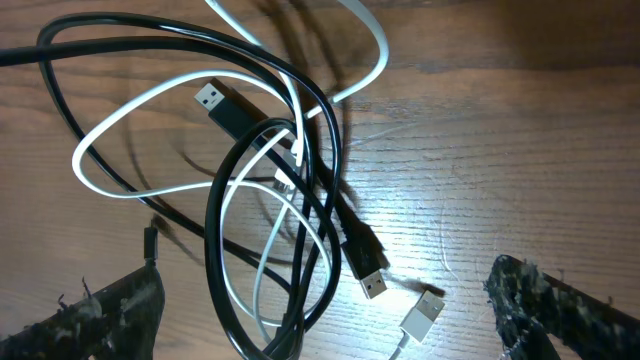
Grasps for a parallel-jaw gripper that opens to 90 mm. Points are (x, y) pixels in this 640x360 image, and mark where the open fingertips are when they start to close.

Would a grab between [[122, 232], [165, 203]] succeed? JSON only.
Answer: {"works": false, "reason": "misses"}

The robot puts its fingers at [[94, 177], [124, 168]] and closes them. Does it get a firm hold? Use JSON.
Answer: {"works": true}

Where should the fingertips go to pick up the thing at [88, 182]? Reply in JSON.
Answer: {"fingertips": [[99, 141], [139, 222]]}

